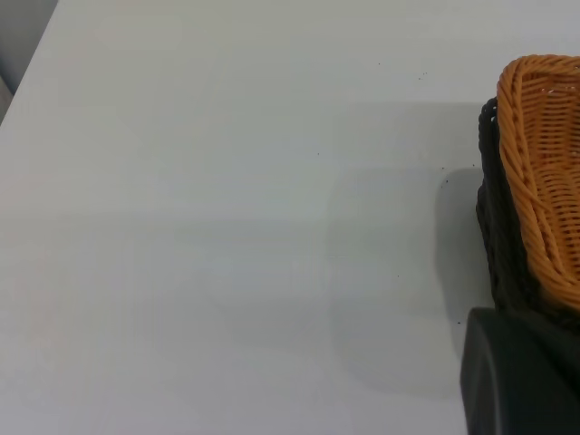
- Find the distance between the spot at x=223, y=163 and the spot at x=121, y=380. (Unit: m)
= 0.211
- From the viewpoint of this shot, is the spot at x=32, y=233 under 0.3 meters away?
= no
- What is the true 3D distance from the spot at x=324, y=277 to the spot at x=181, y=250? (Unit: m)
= 0.122
